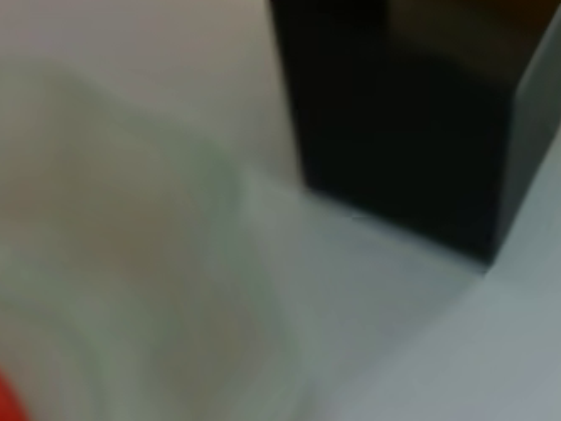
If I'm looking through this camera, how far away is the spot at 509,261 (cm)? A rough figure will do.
34 cm
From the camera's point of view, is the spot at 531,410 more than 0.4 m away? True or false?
false
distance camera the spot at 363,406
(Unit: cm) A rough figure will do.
33 cm
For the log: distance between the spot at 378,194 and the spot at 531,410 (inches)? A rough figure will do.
3 in
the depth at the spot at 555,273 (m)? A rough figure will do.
0.34 m
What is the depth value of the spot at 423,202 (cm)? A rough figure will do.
32 cm
